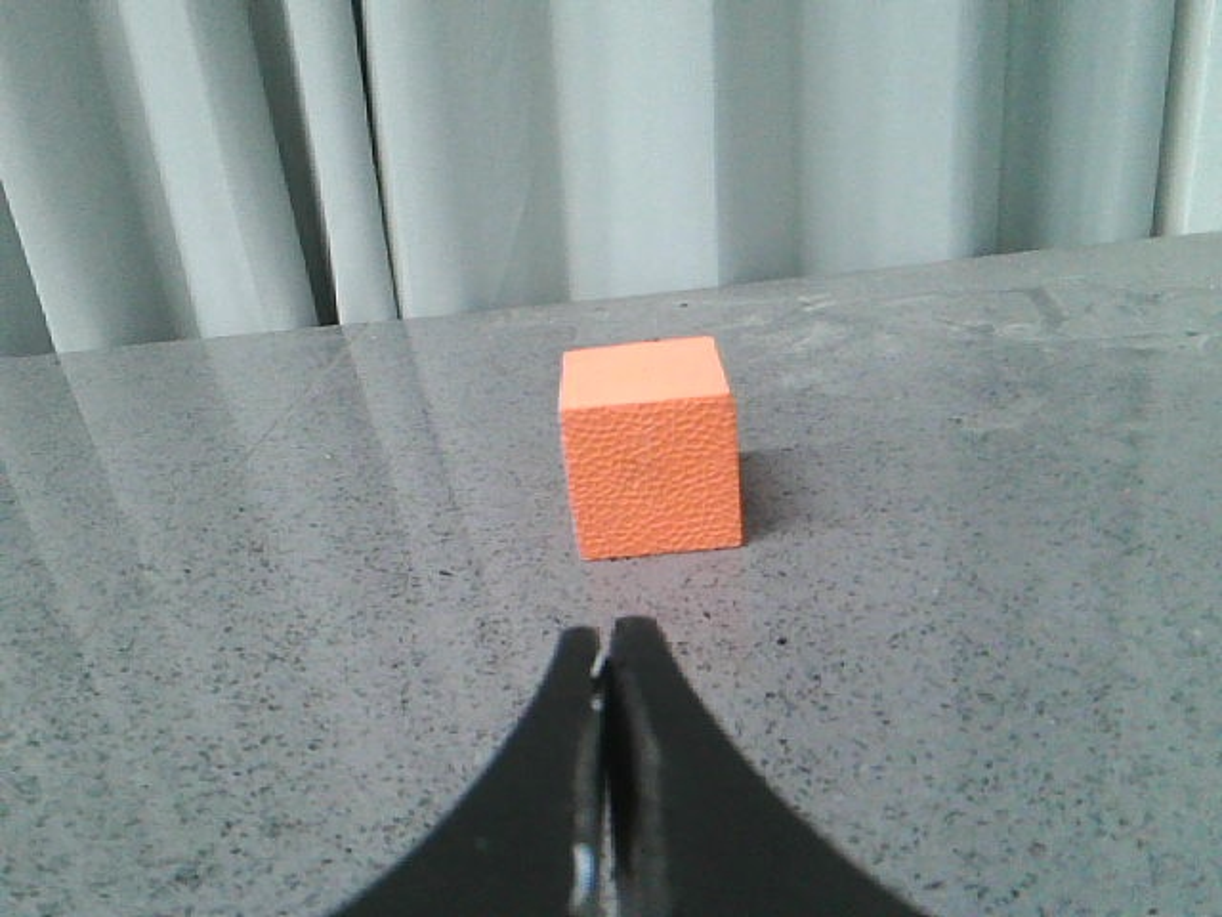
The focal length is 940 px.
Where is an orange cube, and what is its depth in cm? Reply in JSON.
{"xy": [646, 409], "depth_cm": 31.3}
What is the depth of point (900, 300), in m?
0.581
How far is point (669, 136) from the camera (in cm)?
62.4
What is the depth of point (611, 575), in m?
0.327
